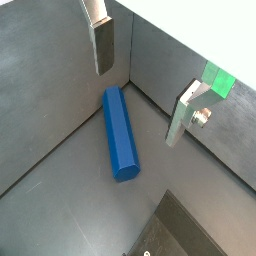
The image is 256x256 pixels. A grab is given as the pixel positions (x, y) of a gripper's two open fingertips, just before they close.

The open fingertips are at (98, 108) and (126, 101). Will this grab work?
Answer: No

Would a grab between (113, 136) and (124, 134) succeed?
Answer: No

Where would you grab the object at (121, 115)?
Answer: [[101, 137], [135, 129]]

